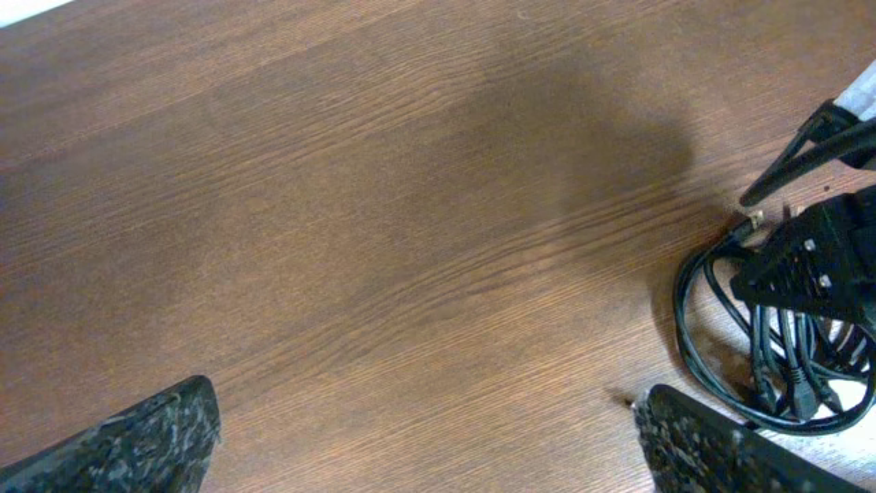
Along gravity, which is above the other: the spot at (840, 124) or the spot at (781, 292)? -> The spot at (840, 124) is higher.
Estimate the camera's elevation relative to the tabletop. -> It's 0.35m up.
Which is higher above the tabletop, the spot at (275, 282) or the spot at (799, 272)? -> It's the spot at (799, 272).
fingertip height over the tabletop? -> The tips are 0.25m up.
